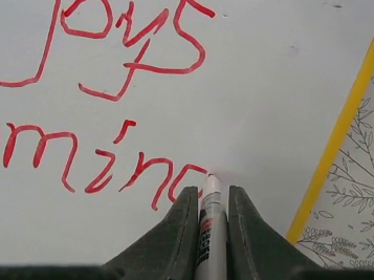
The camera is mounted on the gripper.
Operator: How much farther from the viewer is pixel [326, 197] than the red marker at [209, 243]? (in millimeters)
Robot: 147 mm
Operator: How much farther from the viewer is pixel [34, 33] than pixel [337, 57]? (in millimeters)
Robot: 25 mm
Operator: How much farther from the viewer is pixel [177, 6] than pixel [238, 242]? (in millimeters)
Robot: 79 mm
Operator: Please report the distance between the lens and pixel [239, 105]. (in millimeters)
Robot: 183 mm
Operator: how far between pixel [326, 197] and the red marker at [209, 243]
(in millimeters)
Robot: 169 mm
